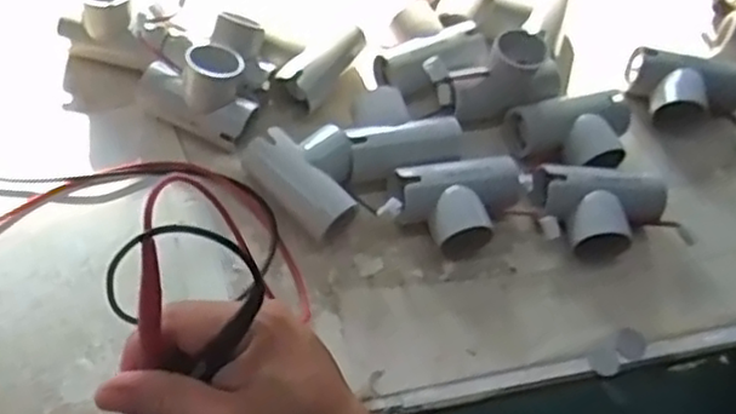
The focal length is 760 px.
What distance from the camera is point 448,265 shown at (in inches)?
18.82

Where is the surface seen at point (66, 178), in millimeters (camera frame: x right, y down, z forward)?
(-191, -18, 467)

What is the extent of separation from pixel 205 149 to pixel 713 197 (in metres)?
0.337

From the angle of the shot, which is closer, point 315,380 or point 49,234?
point 315,380

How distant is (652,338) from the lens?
475 mm

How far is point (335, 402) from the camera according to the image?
34.7cm

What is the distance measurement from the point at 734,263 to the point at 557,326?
125mm

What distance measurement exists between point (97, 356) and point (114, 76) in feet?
0.659

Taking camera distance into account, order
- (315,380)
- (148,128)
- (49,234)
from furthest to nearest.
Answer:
(148,128) > (49,234) > (315,380)

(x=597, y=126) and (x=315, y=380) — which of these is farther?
(x=597, y=126)

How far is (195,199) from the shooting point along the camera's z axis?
1.551 ft

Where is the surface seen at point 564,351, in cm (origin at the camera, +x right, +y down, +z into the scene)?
(11.3, 8.5, 46.1)

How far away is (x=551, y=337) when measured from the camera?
0.465 m

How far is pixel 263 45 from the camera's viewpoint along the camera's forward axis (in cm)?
51.1

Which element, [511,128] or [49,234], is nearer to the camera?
[49,234]

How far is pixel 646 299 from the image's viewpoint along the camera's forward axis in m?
0.484

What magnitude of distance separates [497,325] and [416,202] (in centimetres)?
8.7

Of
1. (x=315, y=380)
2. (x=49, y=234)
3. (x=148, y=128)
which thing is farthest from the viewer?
(x=148, y=128)

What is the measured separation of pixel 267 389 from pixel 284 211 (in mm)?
156

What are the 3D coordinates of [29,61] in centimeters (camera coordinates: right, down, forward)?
(-23.6, -10.3, 51.5)

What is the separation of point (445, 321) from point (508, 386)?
0.051 metres

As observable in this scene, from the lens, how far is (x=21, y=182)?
0.461 m

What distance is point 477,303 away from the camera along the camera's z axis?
0.470 metres
